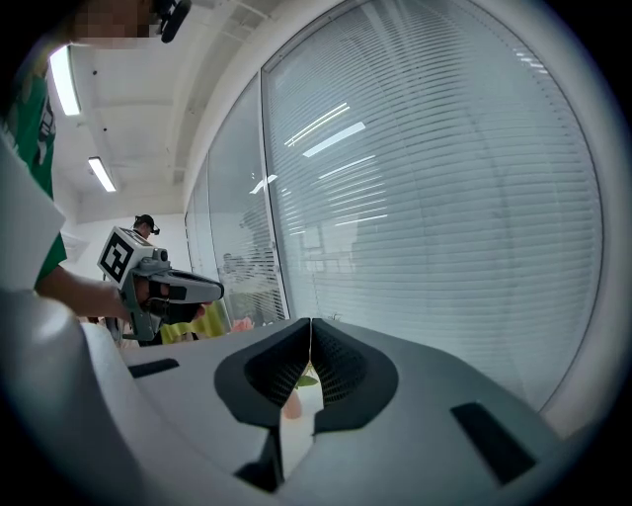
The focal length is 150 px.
Input: Which sits in front relative to the camera, the spot at pixel (256, 160) or the spot at pixel (335, 114)? Format: JSON
Output: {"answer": "spot at pixel (335, 114)"}
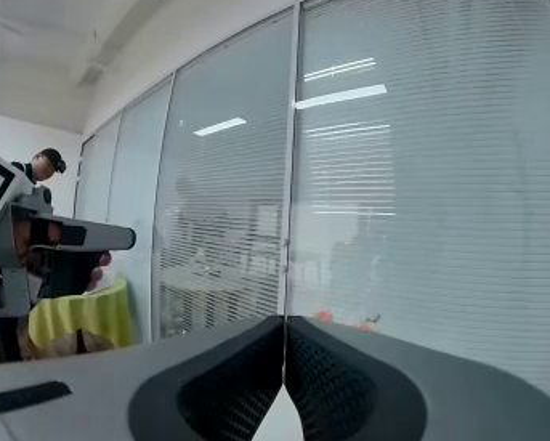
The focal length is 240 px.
Input: Which sits in front relative to the camera, the spot at pixel (265, 204) or the spot at pixel (480, 319)? Format: JSON
Output: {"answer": "spot at pixel (480, 319)"}
